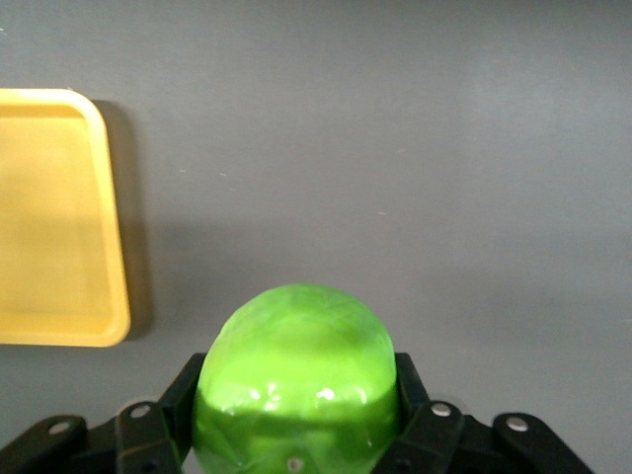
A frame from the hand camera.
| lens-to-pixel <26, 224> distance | 16 in |
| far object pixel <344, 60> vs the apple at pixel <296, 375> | pixel <344, 60> |
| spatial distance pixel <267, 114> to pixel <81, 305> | 12 in |
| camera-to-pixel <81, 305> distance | 17 in |
